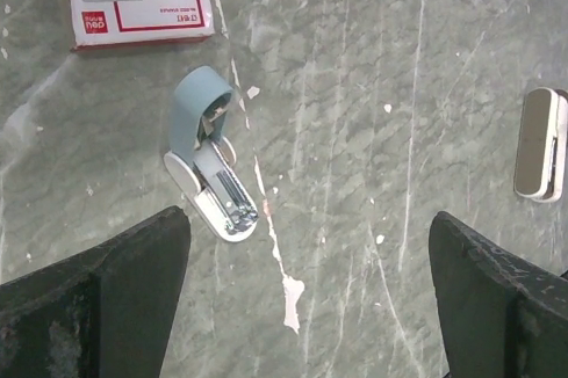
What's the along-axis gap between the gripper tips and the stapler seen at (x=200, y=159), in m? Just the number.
0.076

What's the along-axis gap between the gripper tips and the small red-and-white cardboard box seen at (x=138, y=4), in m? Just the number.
0.126

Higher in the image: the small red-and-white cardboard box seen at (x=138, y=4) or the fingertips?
the small red-and-white cardboard box seen at (x=138, y=4)

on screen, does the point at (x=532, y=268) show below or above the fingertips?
below

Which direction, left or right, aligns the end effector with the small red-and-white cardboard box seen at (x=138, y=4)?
left

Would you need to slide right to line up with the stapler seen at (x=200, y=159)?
no

